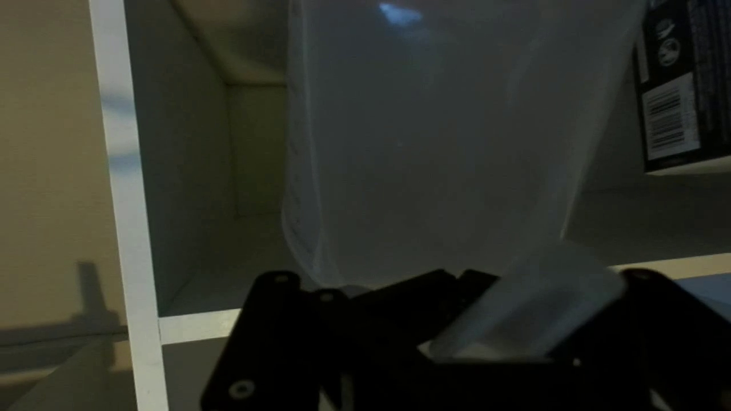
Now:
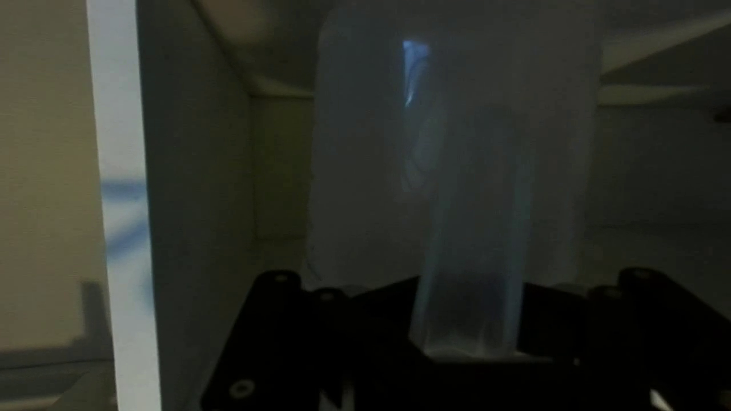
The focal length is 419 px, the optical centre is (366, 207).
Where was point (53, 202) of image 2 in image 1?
[49, 189]
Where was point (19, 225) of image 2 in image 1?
[18, 211]
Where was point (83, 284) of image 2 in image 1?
[80, 264]
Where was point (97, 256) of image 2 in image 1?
[91, 238]
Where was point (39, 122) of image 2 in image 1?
[33, 116]
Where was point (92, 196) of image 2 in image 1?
[85, 182]
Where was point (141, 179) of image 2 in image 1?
[132, 117]
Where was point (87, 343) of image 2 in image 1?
[84, 319]
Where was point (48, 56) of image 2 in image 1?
[40, 55]
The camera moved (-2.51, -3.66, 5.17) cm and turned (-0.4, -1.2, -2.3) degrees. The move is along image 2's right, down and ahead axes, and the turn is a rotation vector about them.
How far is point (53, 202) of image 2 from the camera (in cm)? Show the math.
Match in image 1: (49, 189)
Lens distortion: small
With the camera's turn undone = (49, 189) rotated by (0.4, 1.2, 2.3) degrees = (63, 174)
Shift in y = 174 − 202 = -28 px
Pixels from centre = 174 − 207 = -33 px
Depth = (focal length × move down − pixels from centre × move ahead) ÷ shift = (419 × (-3.66) − (-33) × 5.17) ÷ (-28) = (-1533.54 − (-170.61)) ÷ (-28) = -1362.93 ÷ (-28) = 48.7 cm
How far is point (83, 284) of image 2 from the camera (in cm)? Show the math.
Match in image 1: (80, 264)
Lens distortion: small
With the camera's turn undone = (80, 264) rotated by (0.4, 1.2, 2.3) degrees = (91, 249)
Shift in y = 249 − 284 = -35 px
Pixels from centre = 249 − 207 = 42 px
Depth = (focal length × move down − pixels from centre × move ahead) ÷ shift = (419 × (-3.66) − 42 × 5.17) ÷ (-35) = (-1533.54 − 217.14) ÷ (-35) = -1750.68 ÷ (-35) = 50.0 cm
